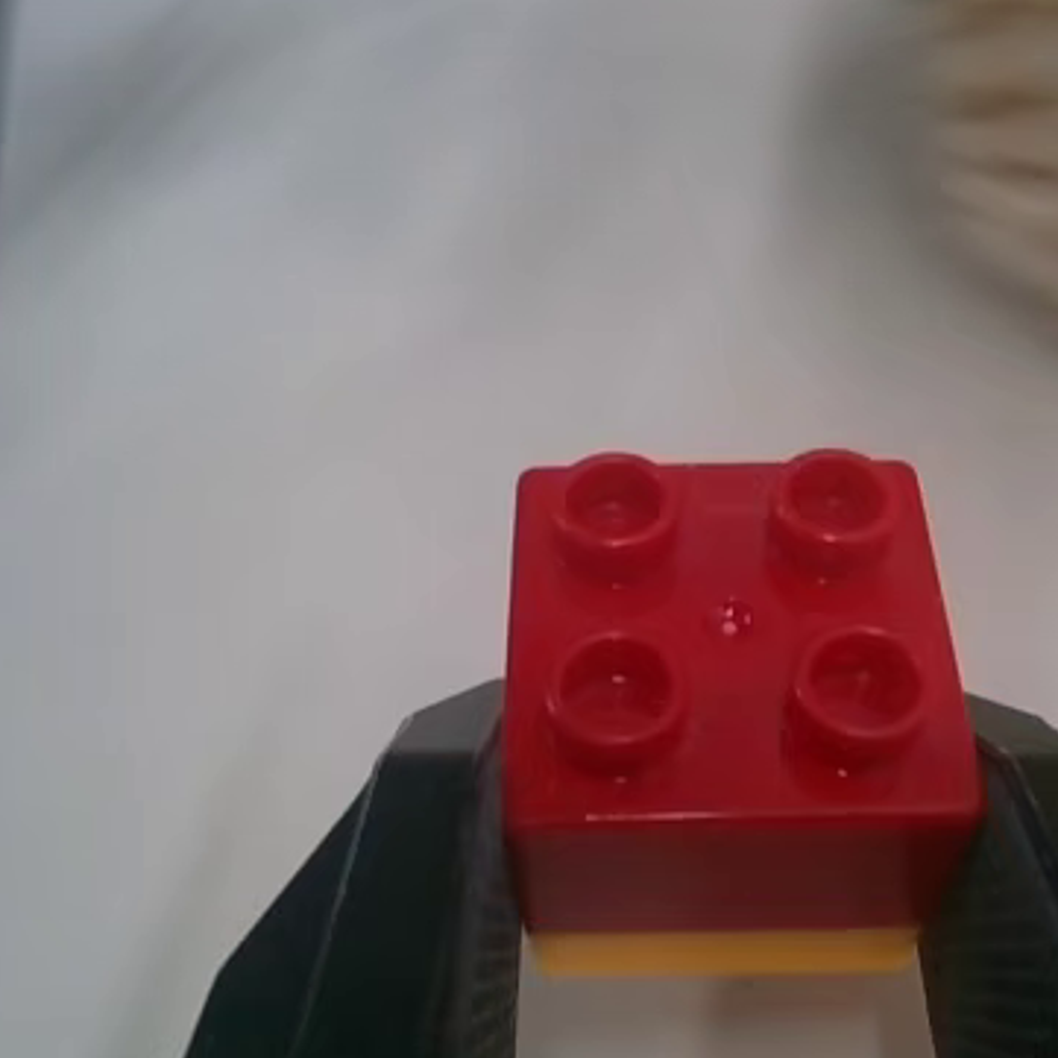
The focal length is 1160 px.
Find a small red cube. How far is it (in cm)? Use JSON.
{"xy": [740, 731], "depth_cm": 7.8}
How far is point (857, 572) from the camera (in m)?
0.084
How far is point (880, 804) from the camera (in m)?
0.074
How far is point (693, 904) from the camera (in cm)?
8.3
